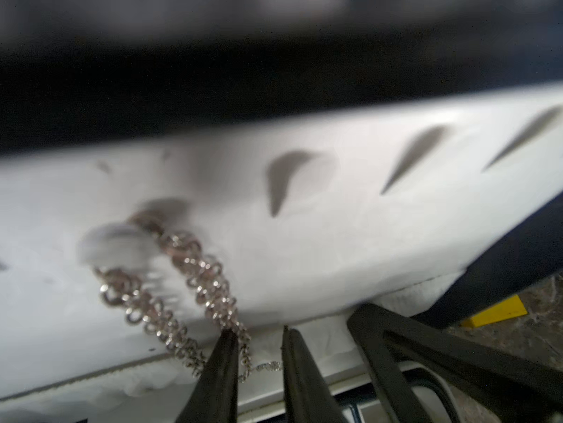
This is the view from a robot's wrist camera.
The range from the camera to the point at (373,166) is 0.050 m.
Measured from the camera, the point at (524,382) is 0.088 m away.
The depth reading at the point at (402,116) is 0.043 m.
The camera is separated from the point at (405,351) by 0.119 m.
